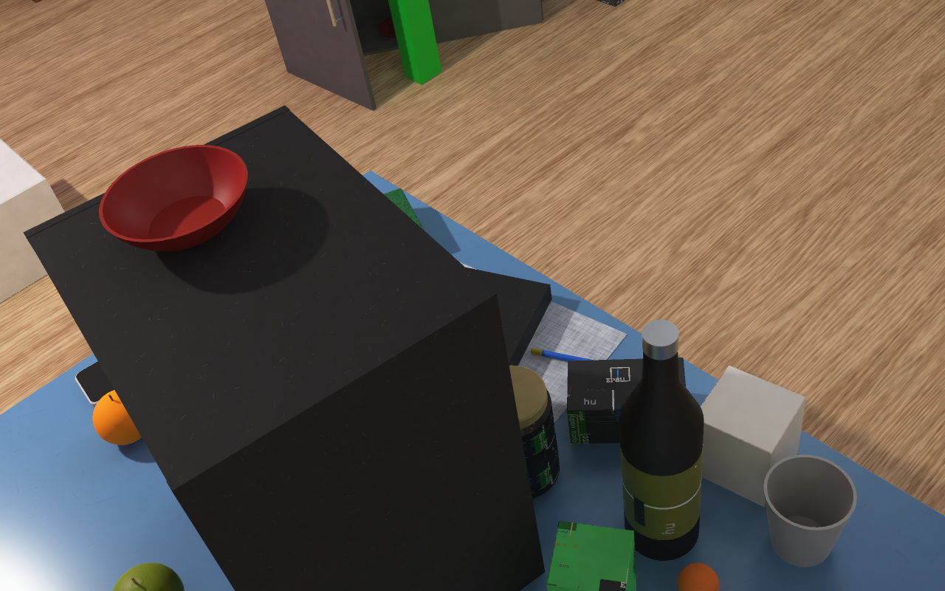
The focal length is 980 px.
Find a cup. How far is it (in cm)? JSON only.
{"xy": [808, 504], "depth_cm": 98.6}
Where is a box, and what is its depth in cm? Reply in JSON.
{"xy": [748, 431], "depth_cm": 96.9}
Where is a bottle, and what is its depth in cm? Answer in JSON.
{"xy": [661, 451], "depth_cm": 85.9}
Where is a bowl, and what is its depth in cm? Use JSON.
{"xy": [175, 198], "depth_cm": 84.4}
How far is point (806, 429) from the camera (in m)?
1.799
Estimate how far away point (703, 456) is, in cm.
102.3
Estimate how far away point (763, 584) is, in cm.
95.7
